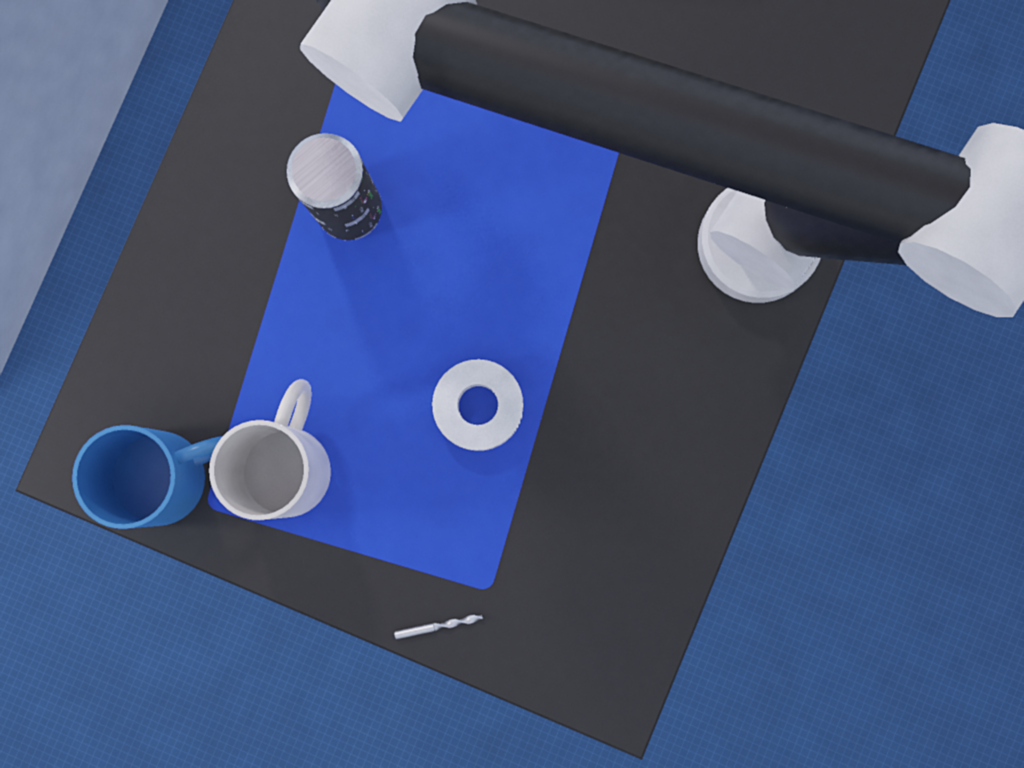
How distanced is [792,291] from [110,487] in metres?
0.55

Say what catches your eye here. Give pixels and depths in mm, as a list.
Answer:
- can (335, 186): 974 mm

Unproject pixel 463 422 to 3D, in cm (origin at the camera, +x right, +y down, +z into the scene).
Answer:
(-3.7, 3.0, 107.5)

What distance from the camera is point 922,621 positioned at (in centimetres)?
176.6

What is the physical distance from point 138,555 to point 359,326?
82.0 centimetres

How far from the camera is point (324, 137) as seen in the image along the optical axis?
97.8cm

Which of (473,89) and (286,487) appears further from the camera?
(286,487)

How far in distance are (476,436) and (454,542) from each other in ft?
0.28

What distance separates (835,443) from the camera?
1.78m

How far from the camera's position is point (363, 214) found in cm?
104.3

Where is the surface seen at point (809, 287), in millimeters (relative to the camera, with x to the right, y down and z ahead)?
(234, -76, 1099)

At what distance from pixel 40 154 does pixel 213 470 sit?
0.83m

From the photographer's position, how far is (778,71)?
1.11 metres

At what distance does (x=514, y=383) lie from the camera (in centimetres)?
107.7

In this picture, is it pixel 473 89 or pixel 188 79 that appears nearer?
pixel 473 89

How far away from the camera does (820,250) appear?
0.90 m

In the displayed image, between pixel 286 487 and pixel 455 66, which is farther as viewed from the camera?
pixel 286 487

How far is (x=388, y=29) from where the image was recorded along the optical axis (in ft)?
2.50
